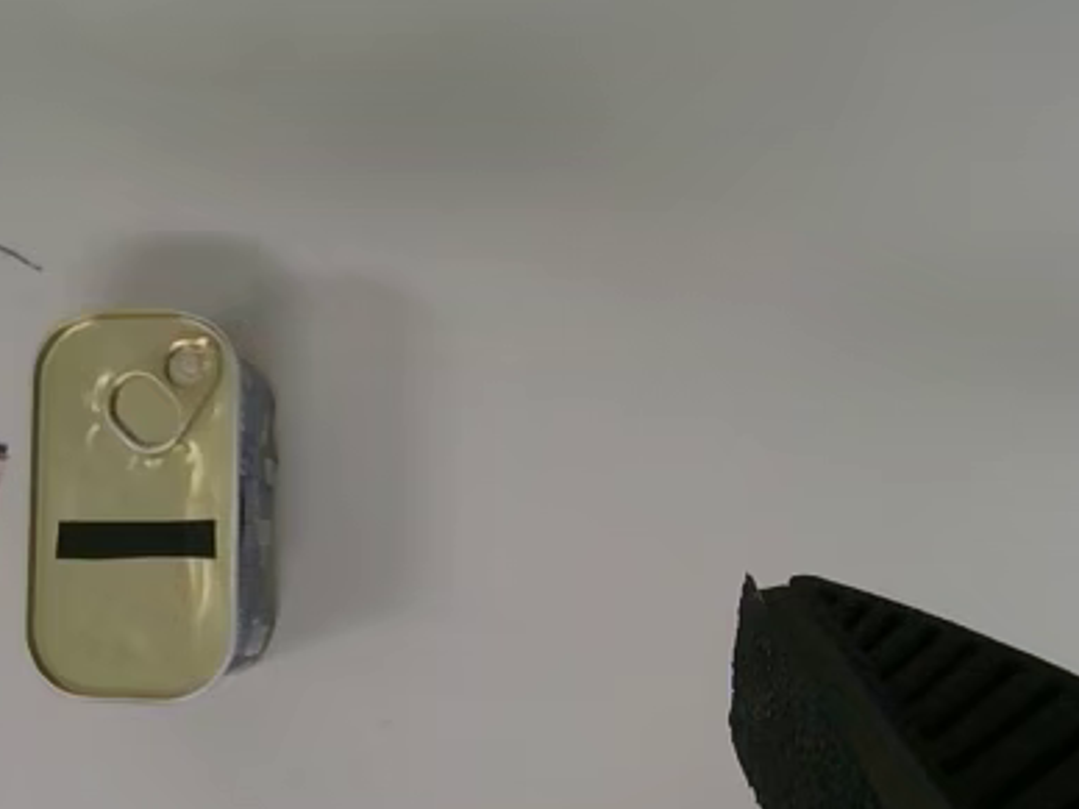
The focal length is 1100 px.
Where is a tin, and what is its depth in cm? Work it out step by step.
Location: (137, 546)
Edge pixels: (150, 699), (156, 313)
Size in pixels = sqrt((156 - 150)**2 + (699 - 313)**2) = 386 px
True size ~ 10.0 cm
Depth = focal length * true size / size in pixels = 1100 * 10.0 / 386 = 28.5 cm
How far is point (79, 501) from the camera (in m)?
0.28
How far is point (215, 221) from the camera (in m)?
0.33
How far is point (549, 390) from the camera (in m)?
0.32
